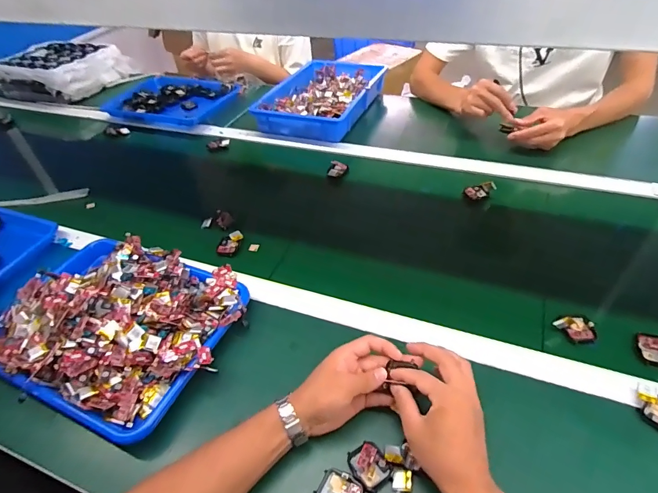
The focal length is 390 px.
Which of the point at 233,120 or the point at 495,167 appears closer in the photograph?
the point at 495,167

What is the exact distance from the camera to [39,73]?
1.17 m

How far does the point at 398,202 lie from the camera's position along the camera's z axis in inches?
32.80

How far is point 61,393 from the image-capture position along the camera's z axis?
0.47 metres

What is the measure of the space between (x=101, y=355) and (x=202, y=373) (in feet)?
0.41

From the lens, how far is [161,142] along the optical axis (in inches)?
43.89

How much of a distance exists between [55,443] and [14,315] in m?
0.19

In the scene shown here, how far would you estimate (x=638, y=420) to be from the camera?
42.7 cm

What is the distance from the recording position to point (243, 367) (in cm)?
52.7

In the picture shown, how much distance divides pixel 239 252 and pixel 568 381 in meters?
0.52

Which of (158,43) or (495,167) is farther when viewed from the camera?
(158,43)

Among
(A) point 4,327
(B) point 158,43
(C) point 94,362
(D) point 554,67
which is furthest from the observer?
(B) point 158,43

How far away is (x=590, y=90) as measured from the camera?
3.079 feet

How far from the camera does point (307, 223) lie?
0.82m

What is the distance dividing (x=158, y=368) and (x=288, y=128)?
0.63 meters

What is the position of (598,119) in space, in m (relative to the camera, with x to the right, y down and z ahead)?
(0.582, -0.274, 0.847)

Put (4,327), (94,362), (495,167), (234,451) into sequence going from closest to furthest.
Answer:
(234,451) → (94,362) → (4,327) → (495,167)

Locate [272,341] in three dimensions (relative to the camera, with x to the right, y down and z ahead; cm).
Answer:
(-7.8, 13.3, 54.7)

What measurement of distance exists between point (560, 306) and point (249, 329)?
44.0 centimetres

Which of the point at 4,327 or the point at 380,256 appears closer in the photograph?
the point at 4,327

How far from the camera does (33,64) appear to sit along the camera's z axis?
1.18m

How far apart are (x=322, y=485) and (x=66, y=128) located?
4.835ft

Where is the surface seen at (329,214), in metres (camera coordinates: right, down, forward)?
(0.001, -0.066, 0.827)
